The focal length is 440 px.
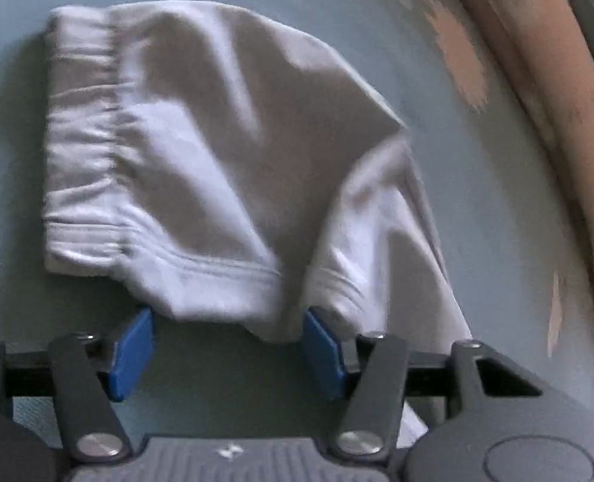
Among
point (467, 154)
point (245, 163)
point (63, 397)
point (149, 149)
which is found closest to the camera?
point (63, 397)

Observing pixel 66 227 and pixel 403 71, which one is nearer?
pixel 66 227

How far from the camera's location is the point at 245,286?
0.156 metres

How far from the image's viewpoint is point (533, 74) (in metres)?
0.580

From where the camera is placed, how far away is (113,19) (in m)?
0.145

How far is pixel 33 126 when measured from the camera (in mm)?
132

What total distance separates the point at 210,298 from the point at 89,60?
0.097 metres

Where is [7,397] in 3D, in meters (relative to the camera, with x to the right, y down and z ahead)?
(-0.056, 0.033, 0.070)

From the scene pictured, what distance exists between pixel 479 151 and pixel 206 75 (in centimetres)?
35.2

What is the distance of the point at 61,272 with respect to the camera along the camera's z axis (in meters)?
0.127

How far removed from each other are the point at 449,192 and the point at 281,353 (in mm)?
233

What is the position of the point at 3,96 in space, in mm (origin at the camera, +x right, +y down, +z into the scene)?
(-102, -50, 125)

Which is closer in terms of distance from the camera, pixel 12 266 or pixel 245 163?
pixel 12 266

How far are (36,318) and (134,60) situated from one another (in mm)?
100

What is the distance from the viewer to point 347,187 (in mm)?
180

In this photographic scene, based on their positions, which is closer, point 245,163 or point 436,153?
point 245,163

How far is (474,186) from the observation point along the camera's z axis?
398mm

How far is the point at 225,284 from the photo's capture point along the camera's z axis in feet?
0.501

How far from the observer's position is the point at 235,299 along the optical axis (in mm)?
153

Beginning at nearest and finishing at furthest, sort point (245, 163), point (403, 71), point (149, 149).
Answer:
point (149, 149) < point (245, 163) < point (403, 71)

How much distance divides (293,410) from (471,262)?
0.239m

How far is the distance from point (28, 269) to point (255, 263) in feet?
0.261

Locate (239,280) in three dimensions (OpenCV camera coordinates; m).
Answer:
(-0.020, 0.014, 0.156)
